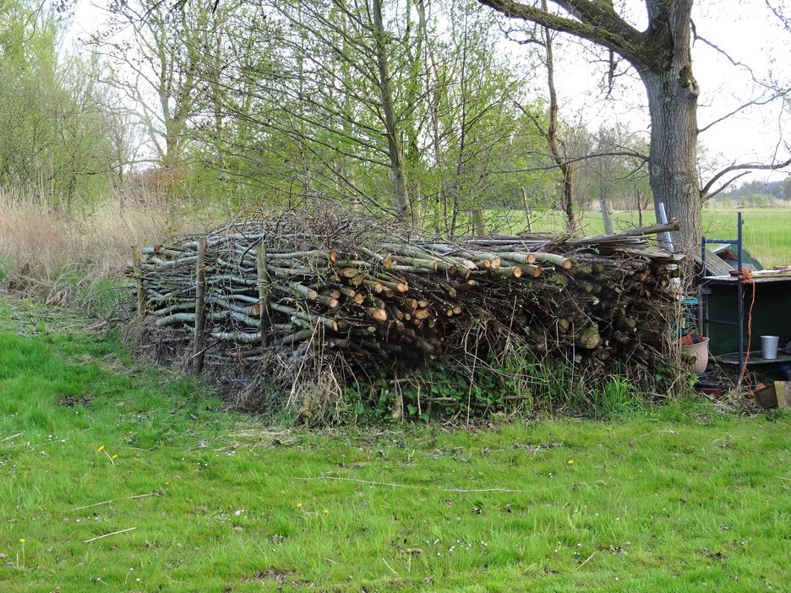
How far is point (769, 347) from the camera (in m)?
8.852
